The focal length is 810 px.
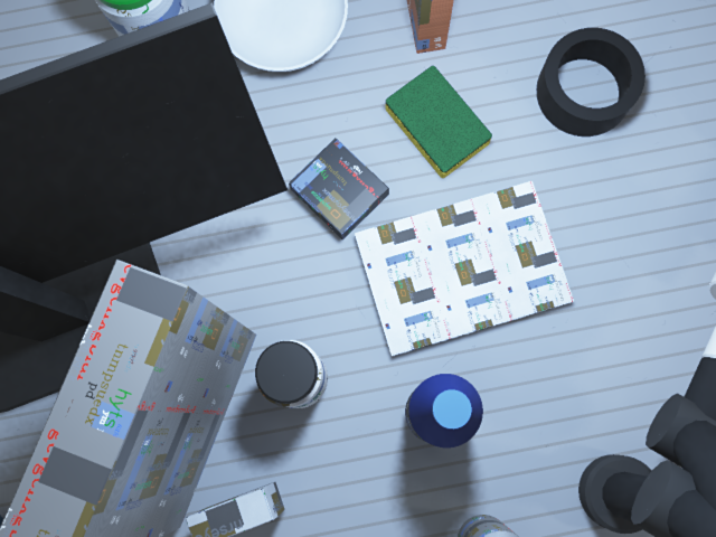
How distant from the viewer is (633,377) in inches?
32.69

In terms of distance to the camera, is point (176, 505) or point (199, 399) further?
point (176, 505)

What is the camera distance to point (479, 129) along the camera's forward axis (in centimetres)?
85.7

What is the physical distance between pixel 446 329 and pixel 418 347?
1.34 inches

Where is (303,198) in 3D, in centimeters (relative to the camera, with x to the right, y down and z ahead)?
(-5.7, -7.3, 85.2)

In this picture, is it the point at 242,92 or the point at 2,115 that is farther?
the point at 242,92

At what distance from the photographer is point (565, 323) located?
84.3 centimetres

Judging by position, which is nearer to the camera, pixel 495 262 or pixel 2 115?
pixel 2 115

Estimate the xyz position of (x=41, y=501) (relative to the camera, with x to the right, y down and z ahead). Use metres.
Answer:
(-0.204, 0.151, 0.524)

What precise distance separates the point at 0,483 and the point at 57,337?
0.519 ft

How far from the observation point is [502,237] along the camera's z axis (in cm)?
84.8

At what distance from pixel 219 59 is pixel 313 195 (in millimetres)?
374

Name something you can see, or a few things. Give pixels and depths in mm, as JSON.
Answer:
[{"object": "sponge", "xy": [437, 121], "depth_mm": 860}, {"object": "box", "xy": [237, 514], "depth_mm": 730}, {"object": "book", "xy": [462, 269], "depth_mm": 843}]

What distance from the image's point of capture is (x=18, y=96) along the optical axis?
438mm

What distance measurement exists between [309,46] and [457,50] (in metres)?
0.17

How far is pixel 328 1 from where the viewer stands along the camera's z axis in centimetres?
90.5

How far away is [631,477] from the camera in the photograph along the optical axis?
0.73 m

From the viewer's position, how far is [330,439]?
2.716 feet
